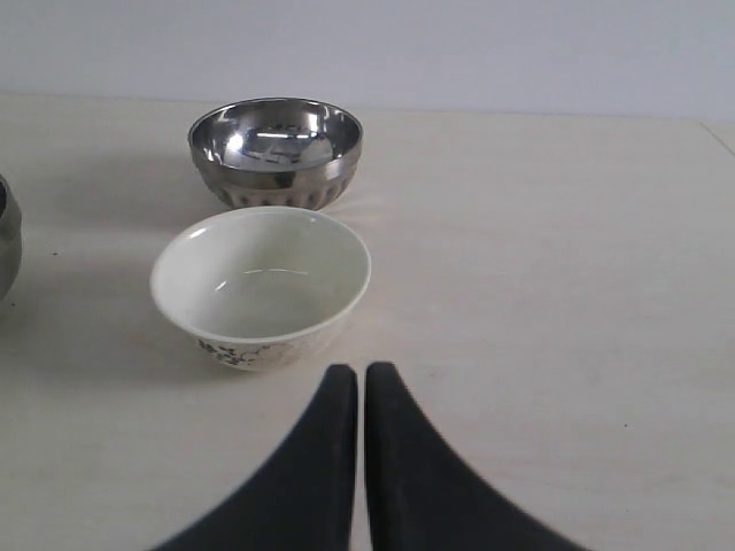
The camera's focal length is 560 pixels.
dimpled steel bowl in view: Y
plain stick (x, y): plain stick not found
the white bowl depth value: 39.2 cm
